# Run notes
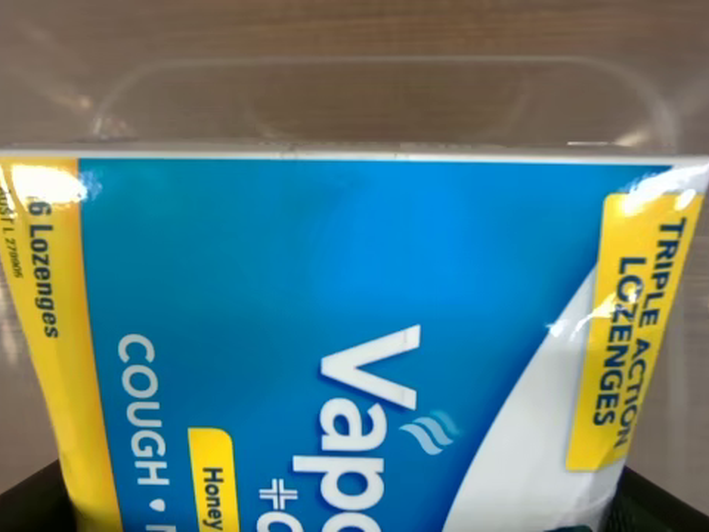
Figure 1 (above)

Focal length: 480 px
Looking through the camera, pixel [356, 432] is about 2.4 inches away.
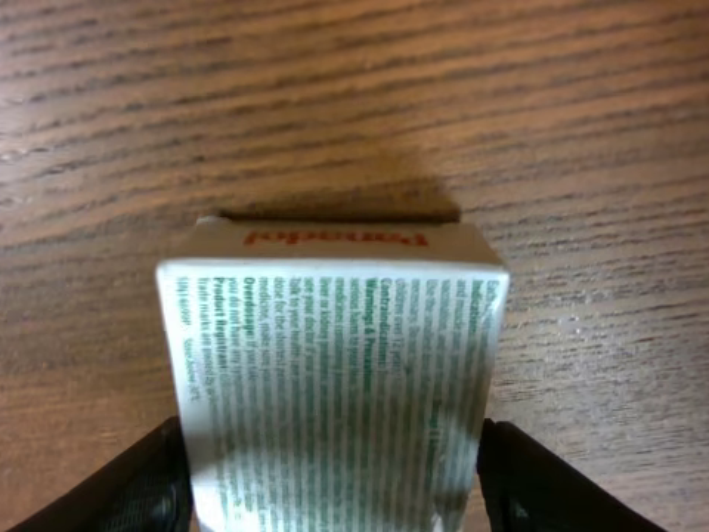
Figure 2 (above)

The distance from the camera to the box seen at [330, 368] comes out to 2.8 inches.
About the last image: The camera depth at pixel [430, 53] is 3.2 inches.
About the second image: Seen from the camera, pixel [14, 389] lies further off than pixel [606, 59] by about 0.8 inches.
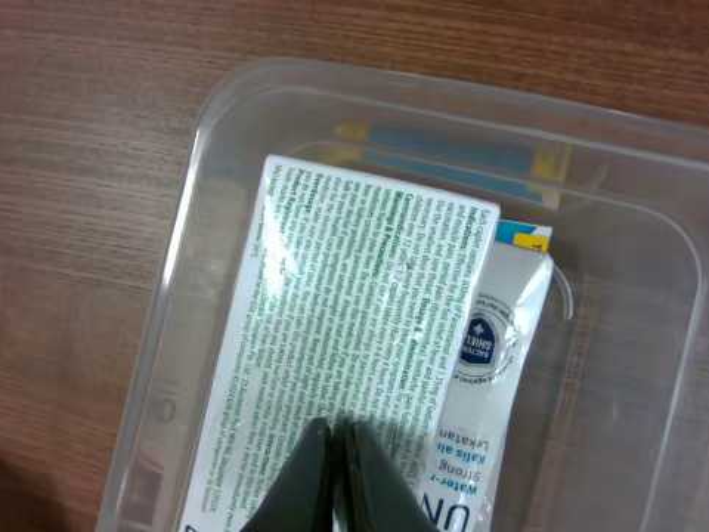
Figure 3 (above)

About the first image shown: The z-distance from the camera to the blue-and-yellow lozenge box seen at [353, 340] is 2.2 inches.
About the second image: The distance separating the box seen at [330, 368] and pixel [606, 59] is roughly 2.8 inches.
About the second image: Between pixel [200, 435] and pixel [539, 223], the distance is 2.9 inches.
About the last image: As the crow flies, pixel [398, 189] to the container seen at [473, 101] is 4.7 inches.
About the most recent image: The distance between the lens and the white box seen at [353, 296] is 3.9 inches.
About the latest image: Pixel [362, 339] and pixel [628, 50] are 6.8 inches apart.
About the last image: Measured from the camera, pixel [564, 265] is 7.5 inches away.
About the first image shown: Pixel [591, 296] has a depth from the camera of 2.2 inches.
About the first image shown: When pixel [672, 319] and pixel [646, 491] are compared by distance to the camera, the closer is pixel [646, 491].
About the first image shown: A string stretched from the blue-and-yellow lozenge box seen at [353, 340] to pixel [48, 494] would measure 1.8 inches.
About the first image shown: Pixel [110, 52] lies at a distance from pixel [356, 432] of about 7.2 inches.
